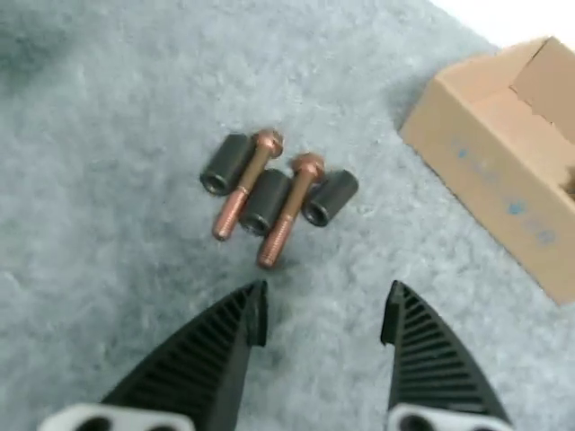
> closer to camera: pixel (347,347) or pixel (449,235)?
pixel (347,347)
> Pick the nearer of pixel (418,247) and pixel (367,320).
pixel (367,320)
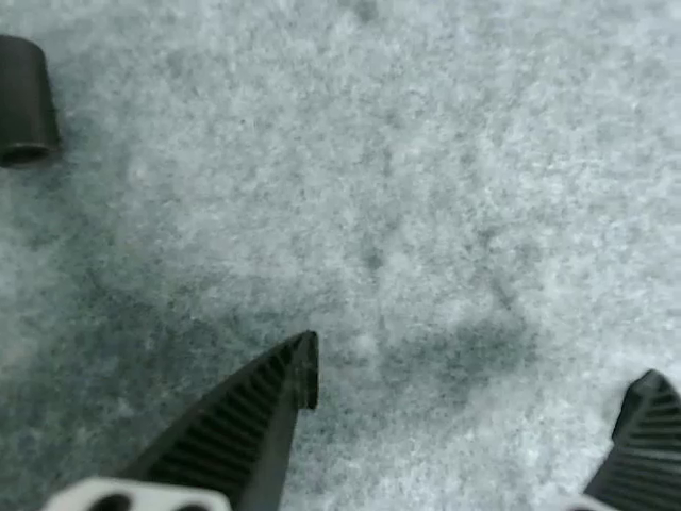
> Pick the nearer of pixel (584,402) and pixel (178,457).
pixel (178,457)
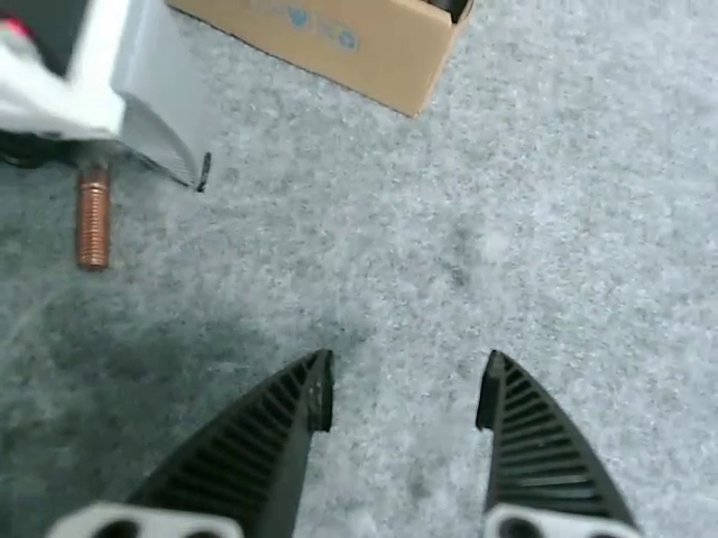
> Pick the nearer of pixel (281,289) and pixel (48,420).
pixel (48,420)
